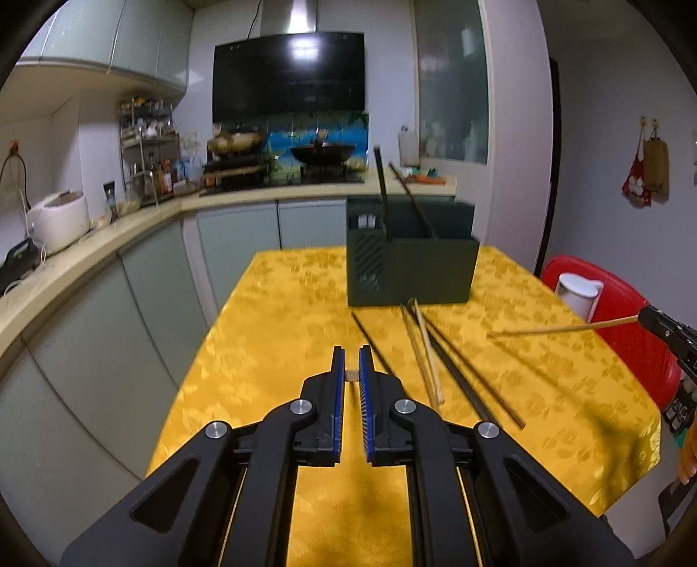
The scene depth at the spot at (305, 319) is 403 millimetres.
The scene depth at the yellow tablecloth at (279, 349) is 342 millimetres.
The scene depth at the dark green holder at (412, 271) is 399 millimetres.
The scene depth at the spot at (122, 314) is 582 millimetres.
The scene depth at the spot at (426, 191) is 1042 millimetres.
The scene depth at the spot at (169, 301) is 882 millimetres.
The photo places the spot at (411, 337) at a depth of 359 millimetres.
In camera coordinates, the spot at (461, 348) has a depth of 334 millimetres.
